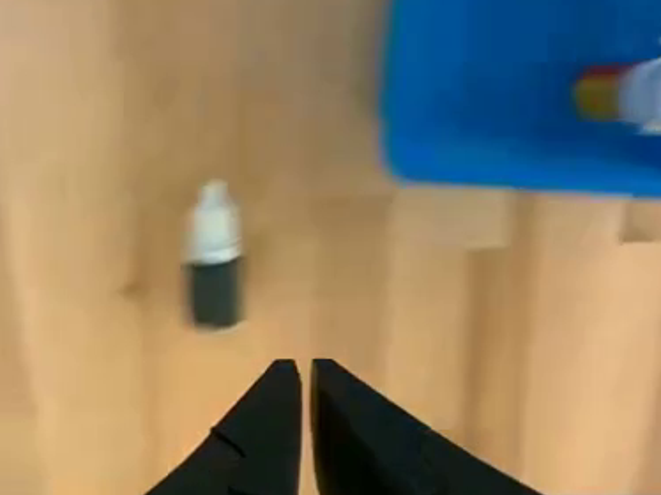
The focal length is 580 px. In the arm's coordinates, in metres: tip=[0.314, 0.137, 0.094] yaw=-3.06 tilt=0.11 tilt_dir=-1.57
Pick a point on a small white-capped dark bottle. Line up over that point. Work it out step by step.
Small white-capped dark bottle: pixel (214, 276)
Where the gripper would land: (288, 271)
Offset right in the image ≈ -0.025 m
Offset up in the image ≈ 0.002 m
Image right, in the arm's axes = (cos(yaw), sin(yaw)) = (cos(-3.06), sin(-3.06)) = (-0.997, -0.082)
Image up, in the arm's axes = (-sin(yaw), cos(yaw)) = (0.082, -0.997)
Move = offset right · image right + offset up · image up = -0.025 · (-0.997, -0.082) + 0.002 · (0.082, -0.997) = (0.025, 0.000) m
Goal = tip + move = (0.314, 0.137) + (0.025, 0.000) = (0.339, 0.137) m
Length of the move = √(0.025² + 0.000²) = 0.025 m
Lined up before moving (within 0.02 m)? 0.025 ≥ 0.02, so no
